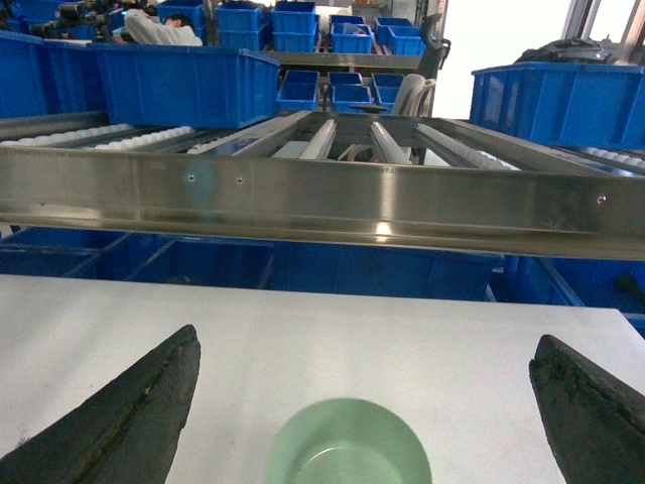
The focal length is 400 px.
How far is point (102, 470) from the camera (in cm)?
6.7
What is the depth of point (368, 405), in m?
0.348
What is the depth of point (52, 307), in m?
0.512
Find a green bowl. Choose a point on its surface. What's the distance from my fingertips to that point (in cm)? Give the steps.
Where the fingertips would meet: at (366, 342), depth: about 10.1 cm
Green bowl: at (349, 448), depth: about 35.8 cm
Ahead = object depth - fingertip depth = 35.8 - 10.1 = 25.7 cm
Right of the fingertips: about 0.8 cm
Down from the fingertips: about 15.2 cm
Straight-line distance = sqrt(ahead^2 + right^2 + down^2) = sqrt(25.7^2 + 0.8^2 + 15.2^2) = 29.9 cm
